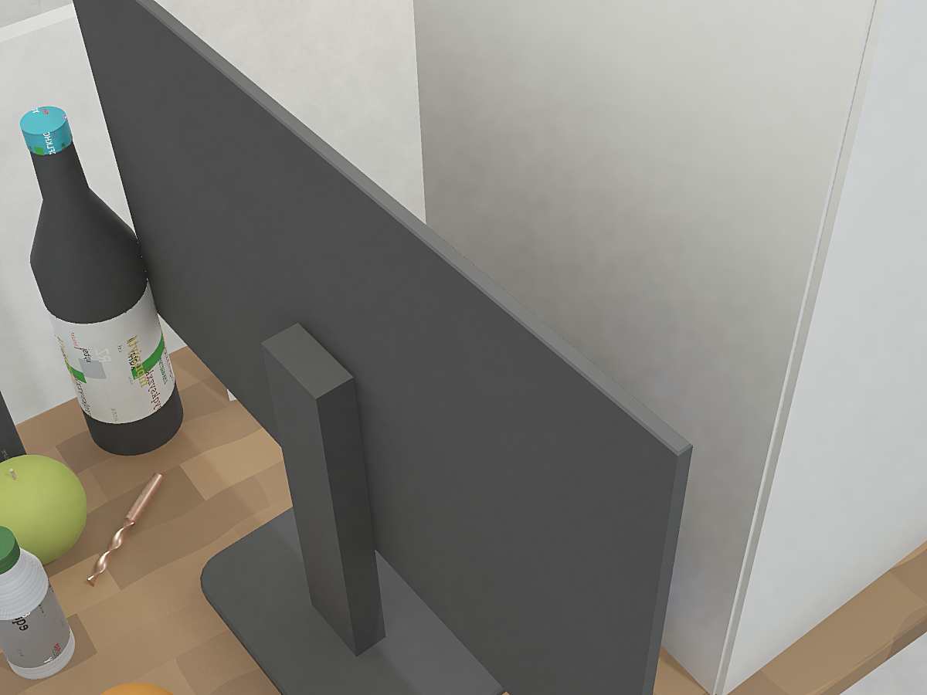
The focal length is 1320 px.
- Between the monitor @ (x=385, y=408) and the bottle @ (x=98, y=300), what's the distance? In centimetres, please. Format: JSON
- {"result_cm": 31.2}
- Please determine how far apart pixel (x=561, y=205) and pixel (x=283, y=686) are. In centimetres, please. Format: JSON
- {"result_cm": 38.5}
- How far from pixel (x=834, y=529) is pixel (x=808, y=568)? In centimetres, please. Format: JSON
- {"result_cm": 3.3}
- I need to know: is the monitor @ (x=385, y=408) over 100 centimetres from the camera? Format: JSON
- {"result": false}
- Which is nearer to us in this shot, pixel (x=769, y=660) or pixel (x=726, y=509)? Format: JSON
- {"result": "pixel (x=726, y=509)"}
